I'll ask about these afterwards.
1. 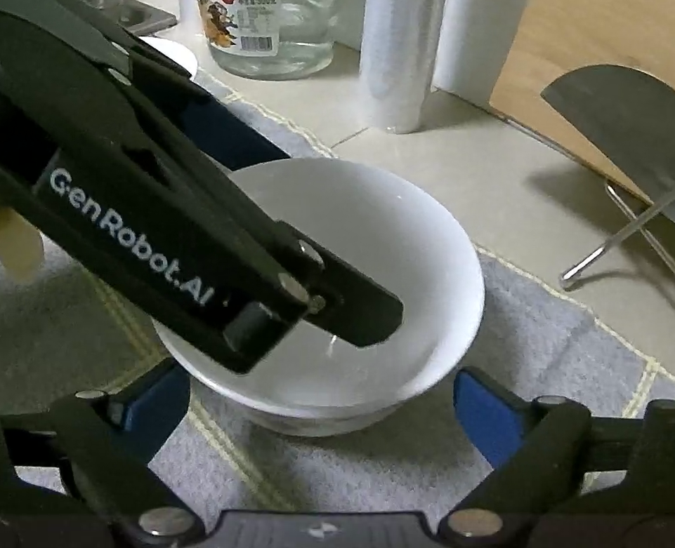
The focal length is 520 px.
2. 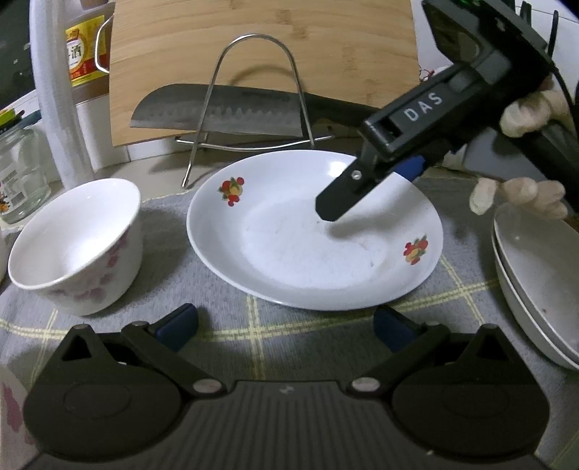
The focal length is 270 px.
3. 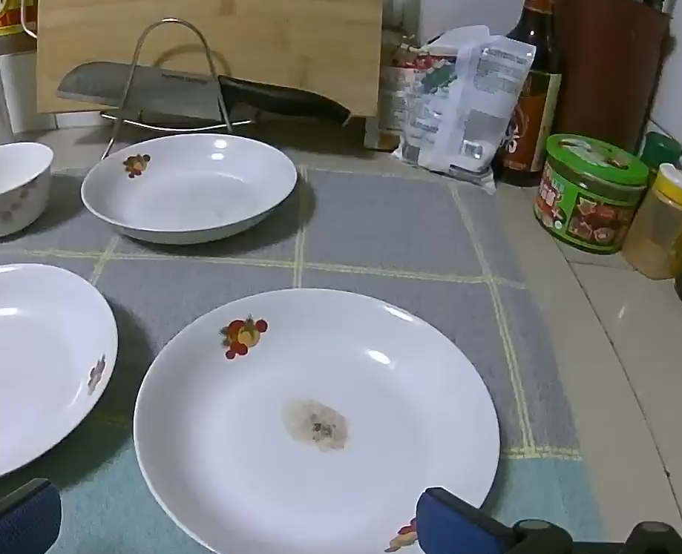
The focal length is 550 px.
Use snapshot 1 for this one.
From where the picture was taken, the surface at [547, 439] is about 0.083 metres away.
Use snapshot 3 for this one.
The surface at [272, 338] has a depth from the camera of 0.320 metres.
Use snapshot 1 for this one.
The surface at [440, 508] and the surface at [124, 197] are 0.147 metres apart.
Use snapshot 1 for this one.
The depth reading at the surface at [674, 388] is 0.201 metres.
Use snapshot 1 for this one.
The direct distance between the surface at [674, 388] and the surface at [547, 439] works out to 0.170 metres.
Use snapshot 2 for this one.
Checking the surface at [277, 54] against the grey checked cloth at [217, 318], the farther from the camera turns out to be the surface at [277, 54].
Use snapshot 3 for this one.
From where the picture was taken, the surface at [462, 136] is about 0.525 metres away.
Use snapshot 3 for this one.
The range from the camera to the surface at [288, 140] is 0.588 metres.
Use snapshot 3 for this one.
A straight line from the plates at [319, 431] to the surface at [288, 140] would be 0.386 metres long.
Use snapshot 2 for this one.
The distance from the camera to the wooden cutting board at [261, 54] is 0.221 metres.
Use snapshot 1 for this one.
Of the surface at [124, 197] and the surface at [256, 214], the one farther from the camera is the surface at [256, 214].
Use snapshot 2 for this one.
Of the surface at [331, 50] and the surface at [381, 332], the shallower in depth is the surface at [381, 332].
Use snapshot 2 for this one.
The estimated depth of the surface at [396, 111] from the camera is 0.093 metres.
